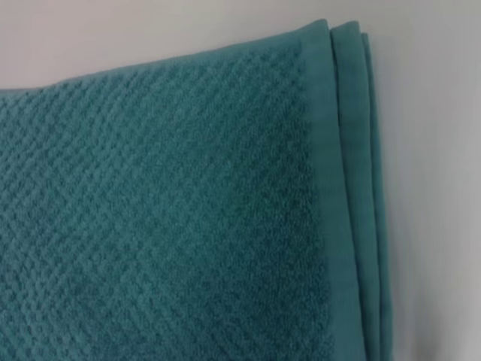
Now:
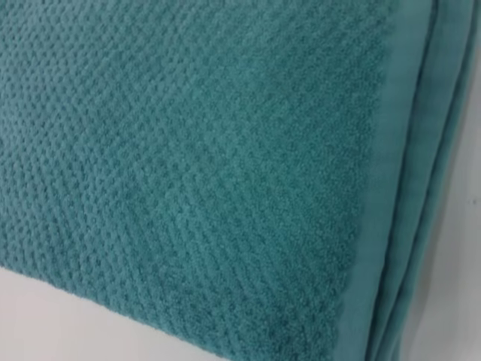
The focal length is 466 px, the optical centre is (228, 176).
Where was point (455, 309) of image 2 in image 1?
out of view
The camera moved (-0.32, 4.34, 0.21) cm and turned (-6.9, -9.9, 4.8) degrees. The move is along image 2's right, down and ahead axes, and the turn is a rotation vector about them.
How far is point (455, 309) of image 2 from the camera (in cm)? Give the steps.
Match in image 1: out of view, so can't triangulate
Estimated depth ≈ 20.5 cm
